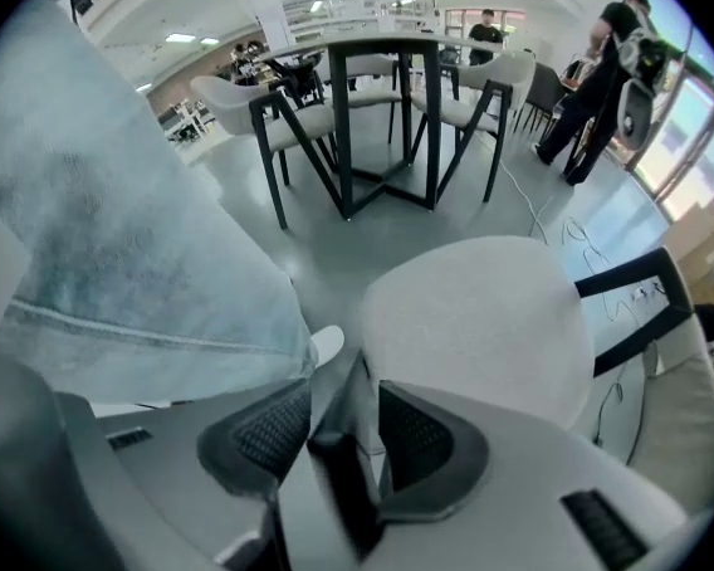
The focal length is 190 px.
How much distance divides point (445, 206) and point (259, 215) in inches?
42.76

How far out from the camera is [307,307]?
30.48 inches

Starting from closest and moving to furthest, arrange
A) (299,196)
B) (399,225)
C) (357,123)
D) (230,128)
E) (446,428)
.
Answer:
(446,428), (230,128), (399,225), (299,196), (357,123)

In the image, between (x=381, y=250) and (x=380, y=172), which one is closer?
(x=381, y=250)

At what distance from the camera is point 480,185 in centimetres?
99.1

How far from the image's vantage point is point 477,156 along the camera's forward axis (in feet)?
3.722

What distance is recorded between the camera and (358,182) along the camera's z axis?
41.93 inches

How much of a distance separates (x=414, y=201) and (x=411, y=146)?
17.05 inches

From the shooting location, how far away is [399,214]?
3.070 feet

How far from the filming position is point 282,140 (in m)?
0.609

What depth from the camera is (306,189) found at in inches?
43.80

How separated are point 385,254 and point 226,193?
4.524 ft

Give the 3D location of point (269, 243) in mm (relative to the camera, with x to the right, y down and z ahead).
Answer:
(-468, -230, 950)

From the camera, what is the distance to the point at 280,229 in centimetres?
98.3

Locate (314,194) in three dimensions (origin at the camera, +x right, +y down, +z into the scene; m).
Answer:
(-0.251, -0.557, 1.076)

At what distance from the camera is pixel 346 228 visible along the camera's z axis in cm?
93.1

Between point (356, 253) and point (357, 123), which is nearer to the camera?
point (356, 253)

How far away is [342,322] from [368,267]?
267 millimetres

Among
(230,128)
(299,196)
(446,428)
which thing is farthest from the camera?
(299,196)

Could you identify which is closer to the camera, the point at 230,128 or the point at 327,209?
the point at 230,128

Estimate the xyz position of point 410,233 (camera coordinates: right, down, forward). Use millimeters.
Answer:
(256, -250, 880)

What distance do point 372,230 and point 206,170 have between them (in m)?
2.098

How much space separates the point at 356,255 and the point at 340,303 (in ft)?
0.776
